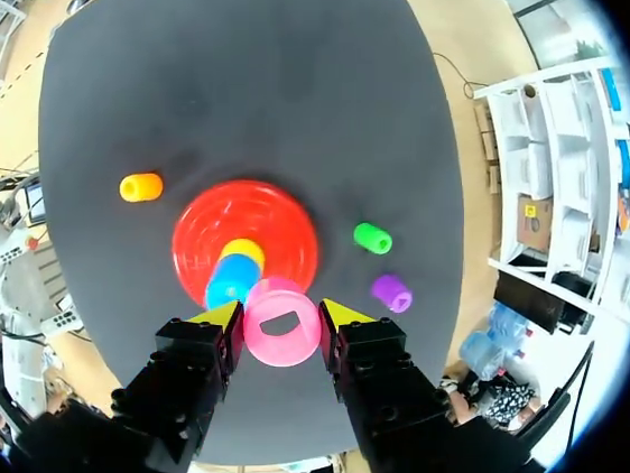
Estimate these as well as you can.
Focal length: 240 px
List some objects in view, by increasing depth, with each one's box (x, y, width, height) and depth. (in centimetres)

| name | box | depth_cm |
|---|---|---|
| blue plastic cup | [205, 253, 56, 56] | 16.9 |
| yellow plastic cup | [120, 173, 44, 30] | 22.2 |
| yellow plastic cup | [219, 239, 46, 33] | 23.8 |
| red plate | [172, 180, 146, 126] | 25.6 |
| green plastic cup | [353, 222, 39, 32] | 26.2 |
| purple plastic cup | [371, 275, 42, 39] | 27.3 |

